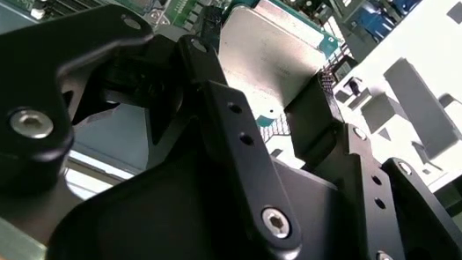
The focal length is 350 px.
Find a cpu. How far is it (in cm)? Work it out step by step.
Location: (267, 54)
Endpoints: (228, 19), (302, 86)
Size in the image = sqrt((302 - 228)**2 + (86 - 19)**2) = 100 px
True size ~ 4.3 cm
Distance from the camera = focal length * true size / size in the image = 350 * 4.3 / 100 = 15.1 cm
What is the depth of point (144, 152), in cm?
29.5
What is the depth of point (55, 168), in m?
0.065
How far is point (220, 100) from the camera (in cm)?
9.0
